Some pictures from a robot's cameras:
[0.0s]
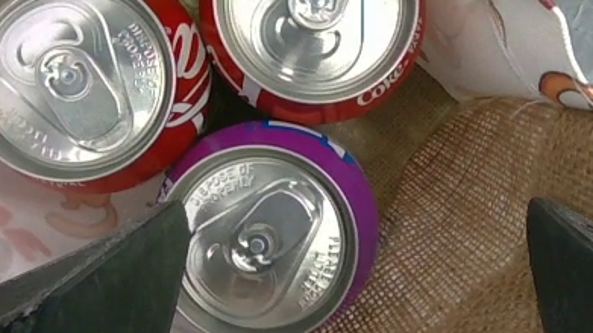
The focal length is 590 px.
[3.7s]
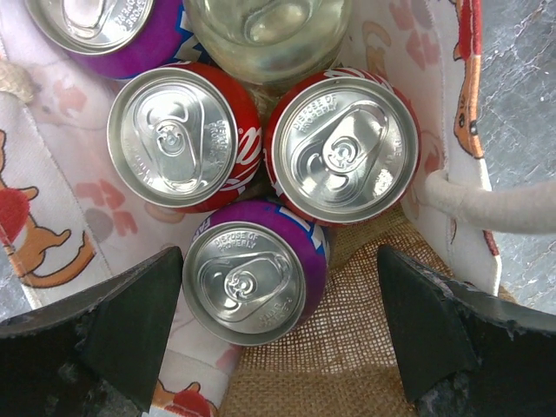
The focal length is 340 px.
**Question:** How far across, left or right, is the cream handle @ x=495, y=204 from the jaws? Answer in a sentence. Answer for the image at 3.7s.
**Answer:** Taken left-right from the claw, the cream handle @ x=495, y=204 is located 6.2 centimetres right.

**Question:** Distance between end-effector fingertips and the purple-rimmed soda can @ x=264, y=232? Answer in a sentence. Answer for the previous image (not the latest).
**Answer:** The purple-rimmed soda can @ x=264, y=232 lies roughly 2.5 centimetres from the fingertips.

